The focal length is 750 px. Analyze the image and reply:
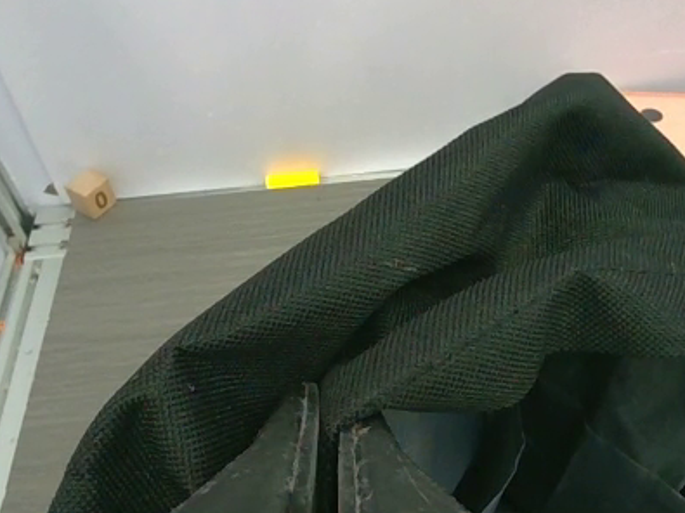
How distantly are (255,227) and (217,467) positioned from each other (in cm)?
56.0

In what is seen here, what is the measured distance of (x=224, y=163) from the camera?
28.46 inches

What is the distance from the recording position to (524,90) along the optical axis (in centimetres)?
68.5

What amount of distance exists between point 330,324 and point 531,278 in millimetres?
40

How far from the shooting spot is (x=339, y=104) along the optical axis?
68.4cm

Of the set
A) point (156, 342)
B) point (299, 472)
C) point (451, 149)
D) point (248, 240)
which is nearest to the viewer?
point (299, 472)

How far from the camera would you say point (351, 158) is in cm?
72.5

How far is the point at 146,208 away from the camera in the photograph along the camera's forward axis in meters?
0.717

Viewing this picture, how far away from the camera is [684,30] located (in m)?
0.649

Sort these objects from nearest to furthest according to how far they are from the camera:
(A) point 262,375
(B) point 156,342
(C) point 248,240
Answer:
1. (A) point 262,375
2. (B) point 156,342
3. (C) point 248,240

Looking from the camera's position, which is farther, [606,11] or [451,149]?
[606,11]

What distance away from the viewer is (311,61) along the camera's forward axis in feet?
2.138

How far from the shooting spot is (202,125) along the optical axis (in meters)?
0.693

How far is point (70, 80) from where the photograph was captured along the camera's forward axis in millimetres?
652

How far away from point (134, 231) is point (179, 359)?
58.8 cm

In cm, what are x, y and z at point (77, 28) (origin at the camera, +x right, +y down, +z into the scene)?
(-21.6, -18.4, 62.1)

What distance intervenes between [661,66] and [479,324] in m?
0.623

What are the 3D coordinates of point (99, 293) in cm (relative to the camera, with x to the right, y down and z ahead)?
(-21.1, 3.3, 64.8)

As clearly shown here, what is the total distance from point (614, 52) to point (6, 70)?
521 mm

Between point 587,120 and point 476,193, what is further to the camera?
point 587,120

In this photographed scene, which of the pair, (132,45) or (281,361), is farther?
(132,45)

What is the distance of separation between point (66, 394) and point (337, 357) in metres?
0.496

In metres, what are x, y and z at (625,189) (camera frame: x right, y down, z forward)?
(0.071, -0.016, 0.189)
